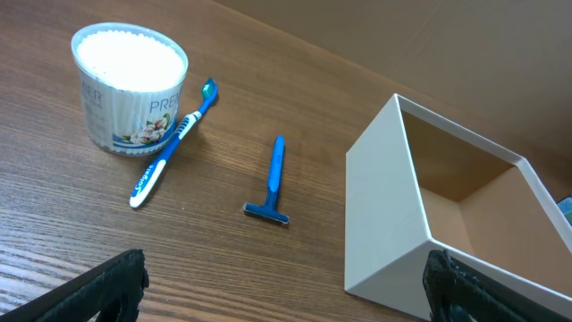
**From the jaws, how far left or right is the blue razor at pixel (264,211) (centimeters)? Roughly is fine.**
left: 2 cm

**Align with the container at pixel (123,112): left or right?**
left

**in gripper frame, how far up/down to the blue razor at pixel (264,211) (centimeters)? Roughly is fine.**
down: 9 cm

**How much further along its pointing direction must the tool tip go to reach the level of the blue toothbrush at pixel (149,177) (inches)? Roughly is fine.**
about 5 in

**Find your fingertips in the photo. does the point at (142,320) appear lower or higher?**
lower

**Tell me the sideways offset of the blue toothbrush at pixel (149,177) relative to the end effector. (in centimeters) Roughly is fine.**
left: 11 cm

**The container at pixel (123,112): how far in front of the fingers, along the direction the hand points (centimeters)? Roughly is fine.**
about 14 cm

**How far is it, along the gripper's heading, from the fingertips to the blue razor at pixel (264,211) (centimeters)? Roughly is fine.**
about 15 cm

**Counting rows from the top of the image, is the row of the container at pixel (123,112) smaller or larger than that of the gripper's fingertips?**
smaller

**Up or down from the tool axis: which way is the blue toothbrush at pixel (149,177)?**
down

